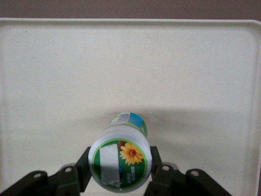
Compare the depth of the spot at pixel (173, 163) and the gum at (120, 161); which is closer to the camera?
gum at (120, 161)
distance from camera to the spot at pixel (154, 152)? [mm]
132
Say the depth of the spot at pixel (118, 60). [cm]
21.8
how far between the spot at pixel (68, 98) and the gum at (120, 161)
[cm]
13.7
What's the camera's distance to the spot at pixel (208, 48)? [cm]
21.4
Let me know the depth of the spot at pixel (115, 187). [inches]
5.2
